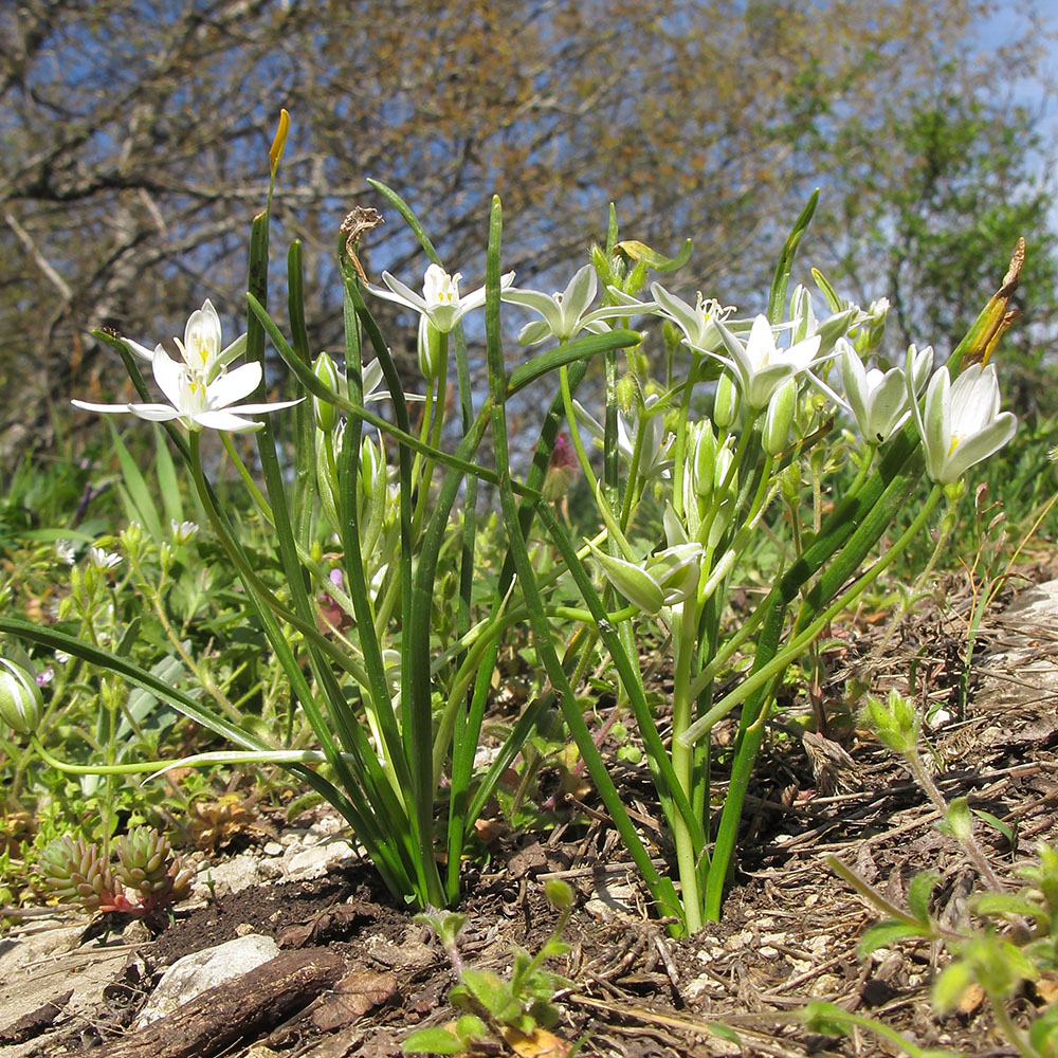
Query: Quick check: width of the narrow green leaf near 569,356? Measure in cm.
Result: About 0.3 cm.
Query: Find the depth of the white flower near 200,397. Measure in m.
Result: The depth is 0.219 m.
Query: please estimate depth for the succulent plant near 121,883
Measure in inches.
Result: Looks like 10.5 in.
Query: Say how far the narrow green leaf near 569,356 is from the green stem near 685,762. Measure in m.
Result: Roughly 0.072 m.
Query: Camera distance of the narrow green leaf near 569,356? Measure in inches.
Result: Around 8.3 in.
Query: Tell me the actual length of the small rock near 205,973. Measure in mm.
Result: My estimate is 28 mm.
